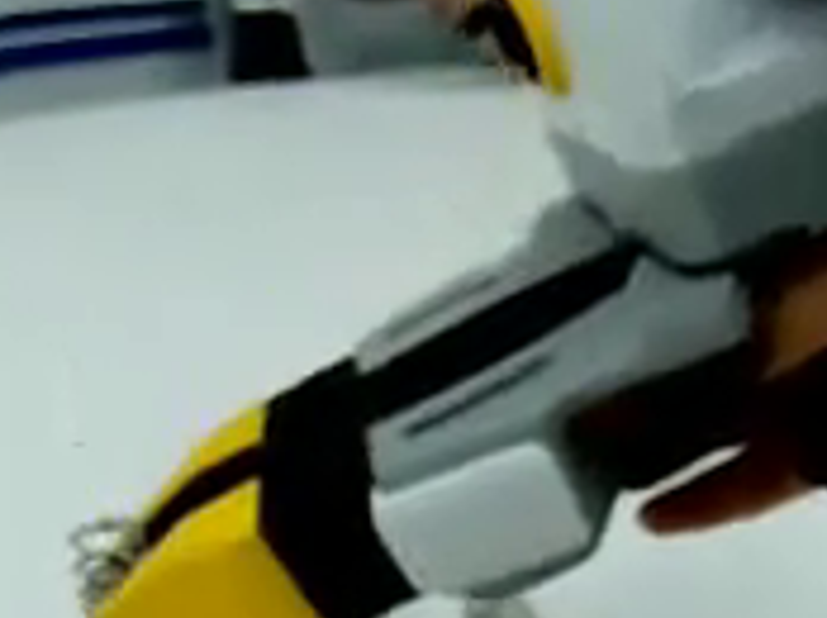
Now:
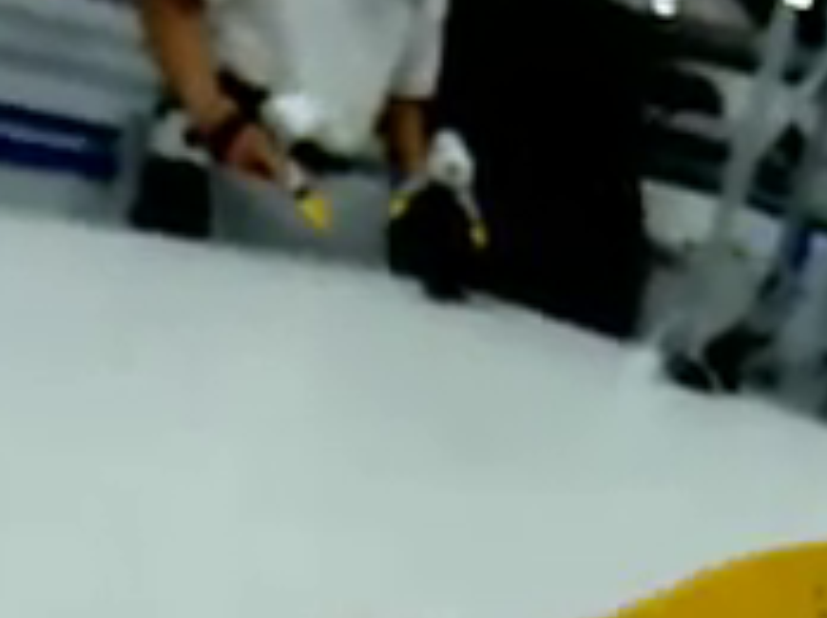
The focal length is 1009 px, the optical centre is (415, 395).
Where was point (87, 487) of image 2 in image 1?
[280, 305]
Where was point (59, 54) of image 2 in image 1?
out of view
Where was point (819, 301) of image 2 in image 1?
out of view
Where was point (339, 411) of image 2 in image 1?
[476, 199]
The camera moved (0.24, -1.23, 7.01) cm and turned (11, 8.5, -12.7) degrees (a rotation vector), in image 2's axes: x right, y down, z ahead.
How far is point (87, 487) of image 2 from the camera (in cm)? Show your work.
Same point in image 1: (280, 305)
Lens distortion: too large to triangulate
Depth by eye ≈ 43.5 cm
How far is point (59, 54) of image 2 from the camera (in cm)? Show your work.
Same point in image 1: out of view, so can't triangulate
Depth by eye ≈ 230.8 cm
